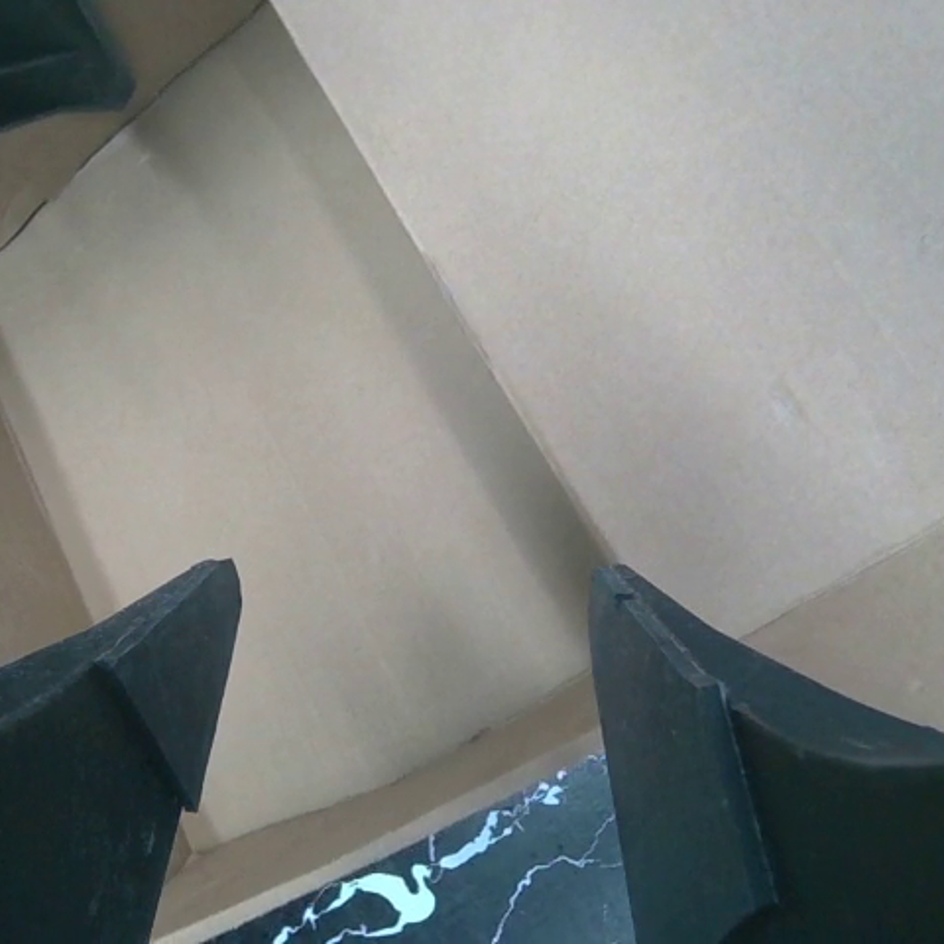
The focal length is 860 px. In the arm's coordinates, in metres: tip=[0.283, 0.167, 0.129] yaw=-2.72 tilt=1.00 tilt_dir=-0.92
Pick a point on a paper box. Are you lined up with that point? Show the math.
Paper box: at (760, 295)
Spot straight below the gripper: (544, 569)
Gap right in the picture ≈ 0.061 m
Gap up in the picture ≈ 0.063 m
Picture right, in the arm's axes = (cos(yaw), sin(yaw)) = (cos(-2.72), sin(-2.72)) = (-0.912, -0.409)
Picture up, in the arm's axes = (-sin(yaw), cos(yaw)) = (0.409, -0.912)
Move = gap right · picture right + gap up · picture up = 0.061 · (-0.912, -0.409) + 0.063 · (0.409, -0.912) = (-0.030, -0.082) m
Target = tip + move = (0.283, 0.167) + (-0.030, -0.082) = (0.253, 0.085) m
Distance to move = √((-0.030)² + (-0.082)²) = 0.087 m
Lined up (within 0.02 m)? 0.087 ≥ 0.02, so no
